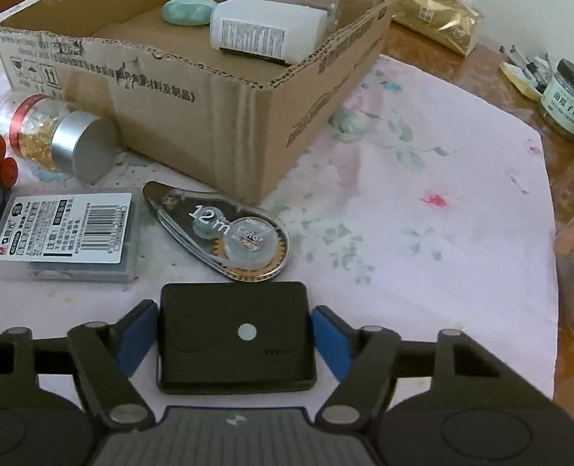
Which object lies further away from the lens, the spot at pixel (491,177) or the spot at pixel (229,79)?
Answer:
Farther: the spot at pixel (491,177)
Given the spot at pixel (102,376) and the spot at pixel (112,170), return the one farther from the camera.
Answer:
The spot at pixel (112,170) sits farther back.
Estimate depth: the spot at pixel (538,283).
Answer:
Approximately 7.8 inches.
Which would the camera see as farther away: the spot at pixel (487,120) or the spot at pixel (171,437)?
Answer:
My answer is the spot at pixel (487,120).
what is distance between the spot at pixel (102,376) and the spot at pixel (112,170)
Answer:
Around 6.6 inches, point to point.
